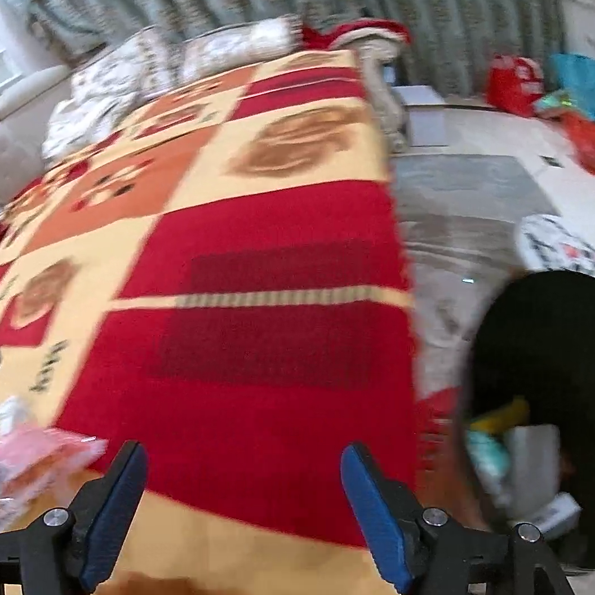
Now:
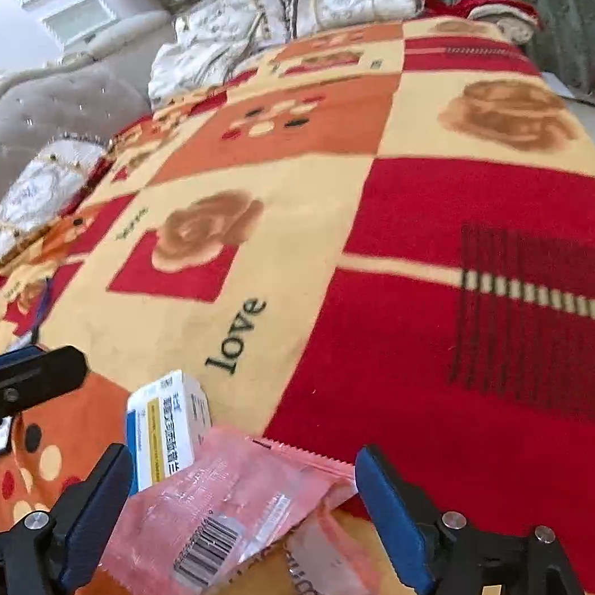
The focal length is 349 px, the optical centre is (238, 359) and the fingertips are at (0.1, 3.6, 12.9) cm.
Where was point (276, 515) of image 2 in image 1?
[39, 480]
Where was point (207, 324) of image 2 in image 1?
[34, 362]
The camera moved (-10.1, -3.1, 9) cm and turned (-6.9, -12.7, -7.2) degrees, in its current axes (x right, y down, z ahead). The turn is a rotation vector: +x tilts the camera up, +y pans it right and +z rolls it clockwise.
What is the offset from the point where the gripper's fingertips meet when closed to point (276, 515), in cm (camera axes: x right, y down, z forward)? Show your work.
Same point in image 1: (39, 480)
Lens distortion: too large to triangulate
Estimated depth: about 11.2 cm
Right of the camera: about 1.3 cm
Down from the camera: about 5.4 cm
Offset = (right, down, depth) - fingertips = (1.3, 5.4, 11.2) - (0.1, 3.6, 12.9) = (1.2, 1.8, -1.7) cm
Would the fingertips close on that exact spot? maybe
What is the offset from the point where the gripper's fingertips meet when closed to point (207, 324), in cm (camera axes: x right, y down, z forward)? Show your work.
Same point in image 1: (34, 362)
Lens distortion: too large to triangulate
Estimated depth: about 23.6 cm
Right of the camera = (x - centre x) * depth / focal length = (207 - 238) * 23.6 / 349 = -2.1 cm
Down from the camera = (y - centre y) * depth / focal length = (324 - 359) * 23.6 / 349 = -2.4 cm
Offset = (right, down, depth) - fingertips = (-2.1, -2.4, 23.6) - (0.1, 3.6, 12.9) = (-2.2, -6.0, 10.7) cm
Would the fingertips close on that exact spot? no
